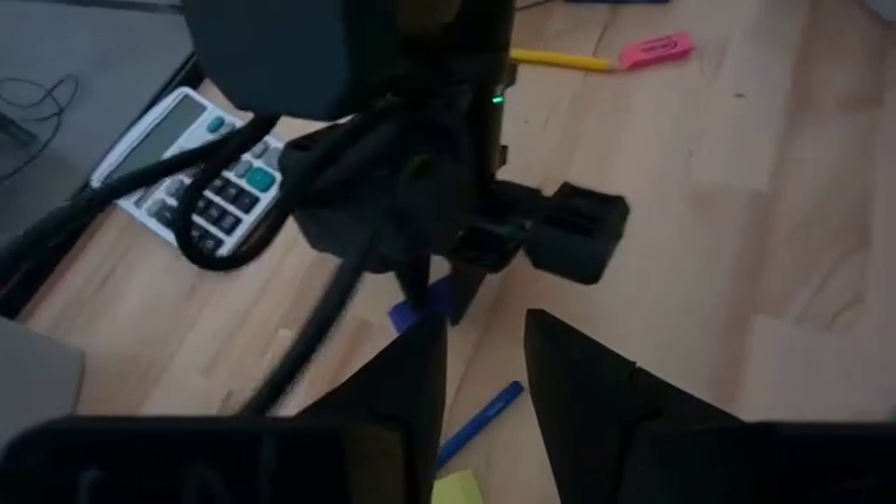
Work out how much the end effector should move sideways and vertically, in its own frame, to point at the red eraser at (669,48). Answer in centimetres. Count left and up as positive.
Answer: -15.2, 8.7
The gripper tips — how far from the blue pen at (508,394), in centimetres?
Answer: 15.7
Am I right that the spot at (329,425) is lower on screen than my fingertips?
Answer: yes
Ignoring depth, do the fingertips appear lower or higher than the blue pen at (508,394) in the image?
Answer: higher
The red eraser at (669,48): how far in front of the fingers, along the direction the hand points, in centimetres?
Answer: 27.3
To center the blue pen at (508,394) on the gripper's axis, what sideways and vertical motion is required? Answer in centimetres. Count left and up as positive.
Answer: -2.2, -10.4
